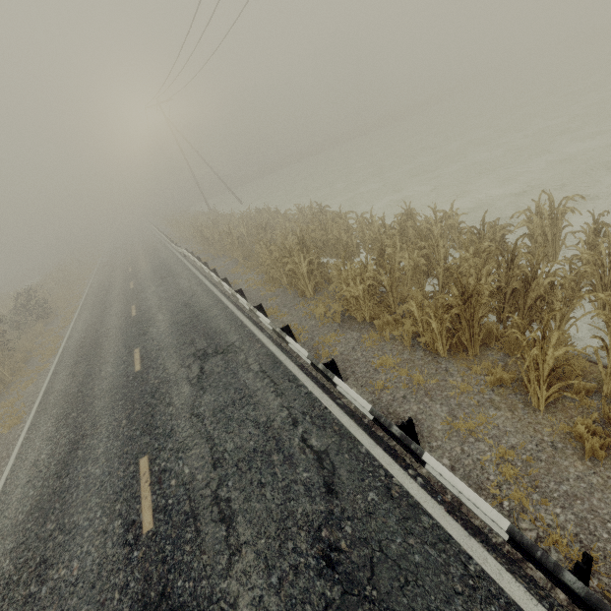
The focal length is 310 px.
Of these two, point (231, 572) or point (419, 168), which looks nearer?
point (231, 572)

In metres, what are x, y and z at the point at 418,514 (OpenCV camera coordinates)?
(1.47, 2.70, 4.08)

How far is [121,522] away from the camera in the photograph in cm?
548

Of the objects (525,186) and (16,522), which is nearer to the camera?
(16,522)

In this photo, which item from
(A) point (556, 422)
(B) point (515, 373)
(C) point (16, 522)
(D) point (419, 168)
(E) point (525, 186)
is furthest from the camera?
(D) point (419, 168)

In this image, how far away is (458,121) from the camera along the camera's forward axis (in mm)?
34982

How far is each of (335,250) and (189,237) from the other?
804 inches

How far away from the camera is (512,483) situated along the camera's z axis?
4139mm

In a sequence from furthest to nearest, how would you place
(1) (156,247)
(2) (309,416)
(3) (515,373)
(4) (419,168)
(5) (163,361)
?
1. (1) (156,247)
2. (4) (419,168)
3. (5) (163,361)
4. (2) (309,416)
5. (3) (515,373)

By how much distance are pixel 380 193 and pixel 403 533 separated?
20.6 meters

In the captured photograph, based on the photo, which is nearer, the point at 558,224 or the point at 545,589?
the point at 545,589

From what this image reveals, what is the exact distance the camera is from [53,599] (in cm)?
479

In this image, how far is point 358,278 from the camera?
25.9 ft

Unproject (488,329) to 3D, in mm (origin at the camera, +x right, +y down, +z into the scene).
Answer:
(3664, 470, 6279)

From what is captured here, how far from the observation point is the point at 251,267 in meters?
15.4

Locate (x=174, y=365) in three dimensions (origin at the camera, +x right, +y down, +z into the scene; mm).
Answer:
(-3933, 1799, 9501)

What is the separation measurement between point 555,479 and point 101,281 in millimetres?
29472
